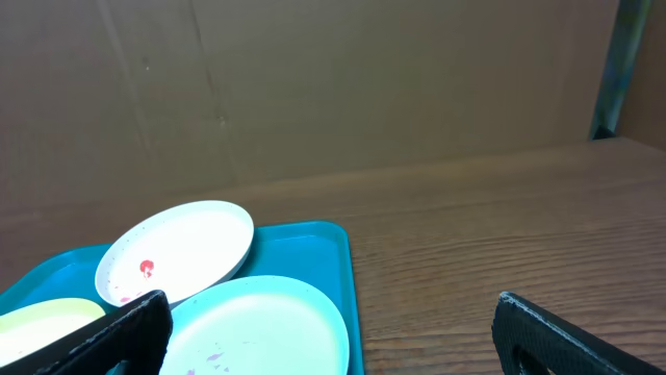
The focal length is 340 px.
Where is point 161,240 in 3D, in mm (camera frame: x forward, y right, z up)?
(453, -227, -73)

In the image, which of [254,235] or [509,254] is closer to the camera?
[509,254]

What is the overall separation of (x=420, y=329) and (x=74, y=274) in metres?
0.439

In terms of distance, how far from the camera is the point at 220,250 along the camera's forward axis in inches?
17.08

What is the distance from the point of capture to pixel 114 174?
24.99 inches

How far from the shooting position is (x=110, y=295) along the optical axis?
1.186ft

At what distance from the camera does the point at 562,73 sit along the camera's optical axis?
566 millimetres

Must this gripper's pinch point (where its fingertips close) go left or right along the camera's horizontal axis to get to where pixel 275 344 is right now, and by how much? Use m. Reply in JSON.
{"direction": "left", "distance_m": 0.049}

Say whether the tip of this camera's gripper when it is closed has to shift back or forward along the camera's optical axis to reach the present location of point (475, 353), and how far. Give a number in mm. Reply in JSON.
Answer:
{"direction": "forward", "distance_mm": 178}

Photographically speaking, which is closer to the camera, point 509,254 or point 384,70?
point 509,254

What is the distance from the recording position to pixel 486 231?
0.413m

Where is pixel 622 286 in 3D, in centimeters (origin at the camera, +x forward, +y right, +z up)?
(31.1, 27.3, -9.4)

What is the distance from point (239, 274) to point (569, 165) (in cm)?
52.7

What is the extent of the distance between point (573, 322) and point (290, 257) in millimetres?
287

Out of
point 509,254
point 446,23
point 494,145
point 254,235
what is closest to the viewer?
point 509,254

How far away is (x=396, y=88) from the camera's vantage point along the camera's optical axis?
22.68 inches

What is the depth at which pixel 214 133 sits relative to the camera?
60.6cm

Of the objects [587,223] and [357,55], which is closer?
[587,223]

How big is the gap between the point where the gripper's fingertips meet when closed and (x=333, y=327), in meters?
0.218

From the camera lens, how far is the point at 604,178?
48.6cm

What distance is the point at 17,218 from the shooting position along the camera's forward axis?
0.636m

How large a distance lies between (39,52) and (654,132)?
1.009 m

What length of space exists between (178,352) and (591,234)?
0.453 m

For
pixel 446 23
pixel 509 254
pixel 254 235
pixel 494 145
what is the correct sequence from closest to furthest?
pixel 509 254
pixel 254 235
pixel 446 23
pixel 494 145

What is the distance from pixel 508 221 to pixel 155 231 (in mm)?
465

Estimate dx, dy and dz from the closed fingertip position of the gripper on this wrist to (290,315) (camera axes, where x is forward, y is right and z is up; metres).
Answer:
(0.229, -0.037, -0.089)

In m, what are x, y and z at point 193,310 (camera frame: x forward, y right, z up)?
(0.329, -0.134, -0.122)
